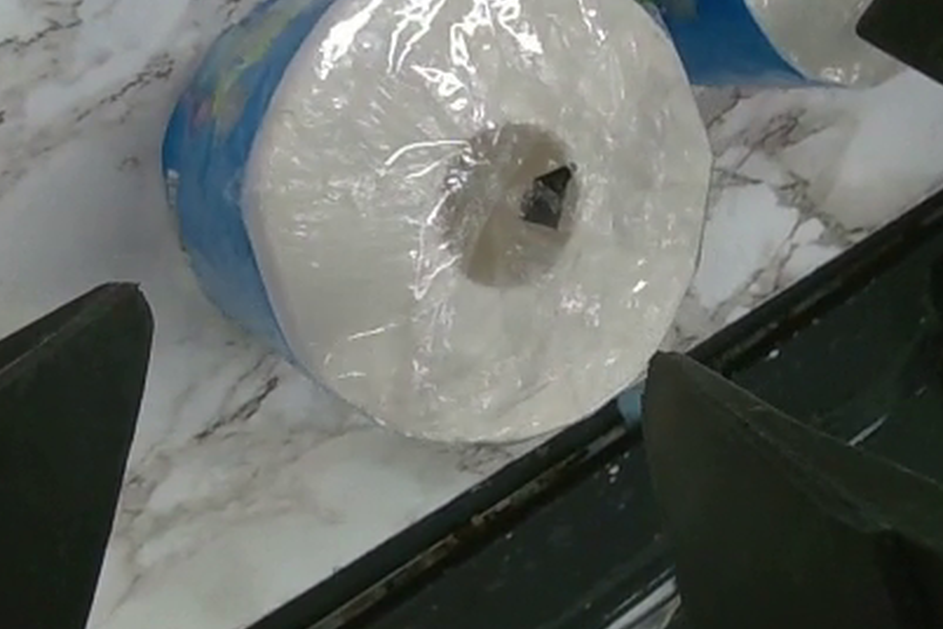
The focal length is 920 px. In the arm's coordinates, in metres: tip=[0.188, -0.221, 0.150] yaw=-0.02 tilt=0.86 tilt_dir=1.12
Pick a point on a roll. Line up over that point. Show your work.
Roll: at (437, 160)
Where the gripper would land: (309, 336)
Error right in the picture ≈ 0.027 m
Error up in the picture ≈ 0.034 m
Picture right, in the arm's axes = (cos(yaw), sin(yaw)) = (cos(-0.02), sin(-0.02)) = (1.000, -0.020)
Picture up, in the arm's axes = (-sin(yaw), cos(yaw)) = (0.020, 1.000)
Move = error right × picture right + error up × picture up = 0.027 × (1.000, -0.020) + 0.034 × (0.020, 1.000) = (0.028, 0.033) m
Goal = tip + move = (0.188, -0.221) + (0.028, 0.033) = (0.216, -0.188) m
Length of the move = √(0.028² + 0.033²) = 0.043 m
Lined up to begin with (within 0.02 m)? 0.043 ≥ 0.02, so no
